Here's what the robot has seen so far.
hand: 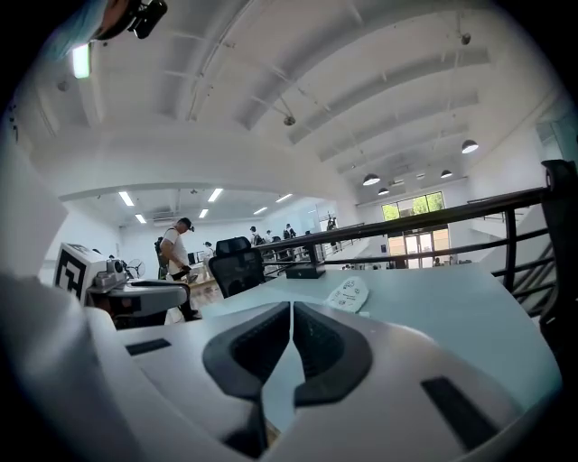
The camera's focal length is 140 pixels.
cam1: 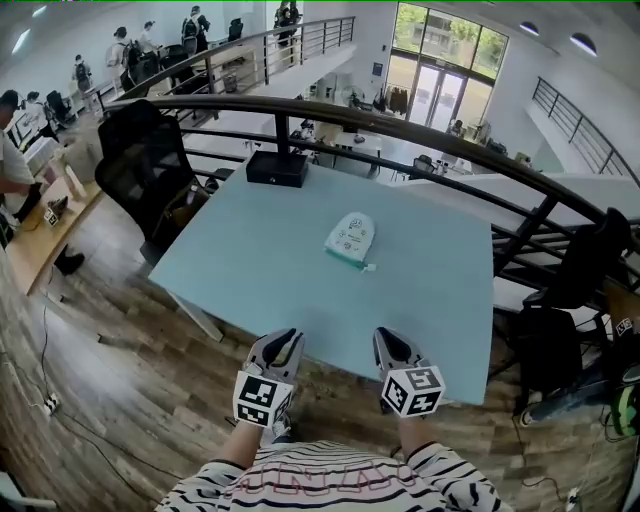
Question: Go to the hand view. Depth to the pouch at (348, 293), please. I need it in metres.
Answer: Approximately 0.48 metres.

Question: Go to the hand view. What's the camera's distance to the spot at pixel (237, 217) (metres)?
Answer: The camera is 5.64 metres from the spot at pixel (237, 217).

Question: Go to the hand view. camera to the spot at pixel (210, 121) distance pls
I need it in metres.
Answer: Roughly 2.08 metres from the viewpoint.

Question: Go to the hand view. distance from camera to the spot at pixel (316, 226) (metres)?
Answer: That's 5.43 metres.

